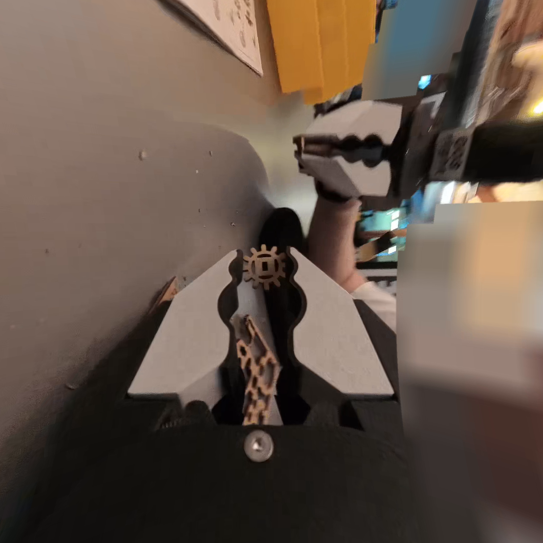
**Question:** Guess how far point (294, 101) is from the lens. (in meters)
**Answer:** ~0.371 m.

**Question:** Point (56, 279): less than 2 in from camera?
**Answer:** No.

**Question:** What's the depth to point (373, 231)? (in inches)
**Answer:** ~188.5 in.

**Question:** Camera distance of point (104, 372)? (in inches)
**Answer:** ~2.7 in.

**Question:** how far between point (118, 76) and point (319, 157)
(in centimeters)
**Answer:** ~10.3 cm.

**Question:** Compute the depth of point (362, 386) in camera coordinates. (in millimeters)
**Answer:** ~65 mm.

